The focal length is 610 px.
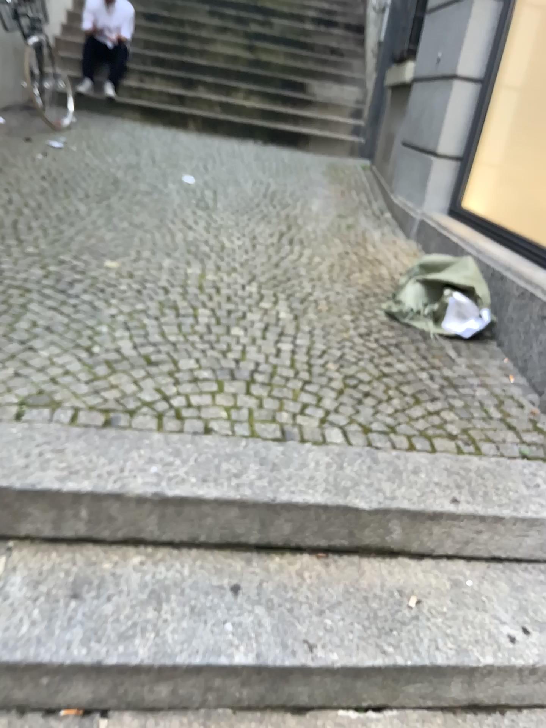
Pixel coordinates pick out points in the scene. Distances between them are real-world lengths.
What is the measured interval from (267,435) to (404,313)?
3.47ft

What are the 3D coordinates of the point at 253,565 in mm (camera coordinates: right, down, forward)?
(-42, 466, 1364)

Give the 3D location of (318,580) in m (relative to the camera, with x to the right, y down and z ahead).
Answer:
(0.10, 0.50, 1.36)

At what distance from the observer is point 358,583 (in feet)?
4.48

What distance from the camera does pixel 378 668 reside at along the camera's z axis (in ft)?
3.99

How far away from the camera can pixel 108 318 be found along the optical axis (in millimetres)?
2061

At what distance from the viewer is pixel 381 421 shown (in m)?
1.74

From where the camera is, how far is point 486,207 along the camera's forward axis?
3.55 m

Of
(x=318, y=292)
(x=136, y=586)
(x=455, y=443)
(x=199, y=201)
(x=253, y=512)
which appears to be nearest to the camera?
(x=136, y=586)

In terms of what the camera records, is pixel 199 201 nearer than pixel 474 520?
No

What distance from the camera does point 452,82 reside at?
11.2 ft

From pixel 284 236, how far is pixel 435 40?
5.33 feet

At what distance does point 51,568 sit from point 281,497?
0.51m

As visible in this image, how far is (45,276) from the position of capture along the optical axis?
2.29 m

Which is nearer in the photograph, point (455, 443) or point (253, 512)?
point (253, 512)

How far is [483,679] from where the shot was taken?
49.8 inches

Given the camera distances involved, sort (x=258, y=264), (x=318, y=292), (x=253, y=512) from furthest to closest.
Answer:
(x=258, y=264), (x=318, y=292), (x=253, y=512)

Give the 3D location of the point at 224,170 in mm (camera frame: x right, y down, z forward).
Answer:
(-310, -1216, 4027)

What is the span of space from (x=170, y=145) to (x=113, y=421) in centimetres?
330

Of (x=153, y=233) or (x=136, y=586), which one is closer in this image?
(x=136, y=586)

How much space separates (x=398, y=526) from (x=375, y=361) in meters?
0.73

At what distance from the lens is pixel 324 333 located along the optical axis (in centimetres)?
221

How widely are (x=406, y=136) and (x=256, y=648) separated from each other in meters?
3.33
